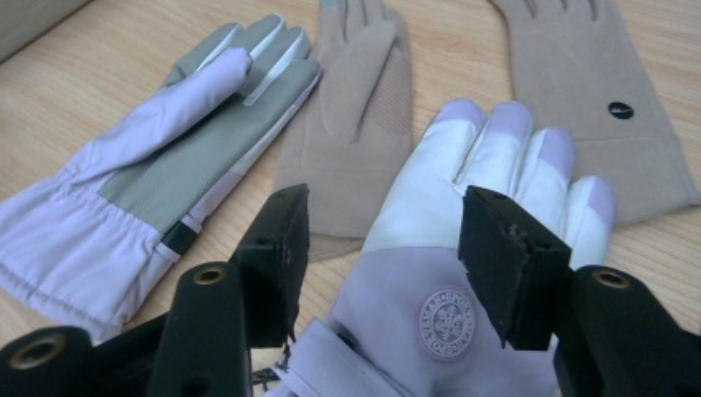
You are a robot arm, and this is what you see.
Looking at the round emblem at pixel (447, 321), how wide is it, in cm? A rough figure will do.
2
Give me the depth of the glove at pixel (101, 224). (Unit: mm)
201
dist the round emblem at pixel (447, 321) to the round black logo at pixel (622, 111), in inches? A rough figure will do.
8
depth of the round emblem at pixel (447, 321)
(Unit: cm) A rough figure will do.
14
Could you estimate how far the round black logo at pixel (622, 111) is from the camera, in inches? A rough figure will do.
9
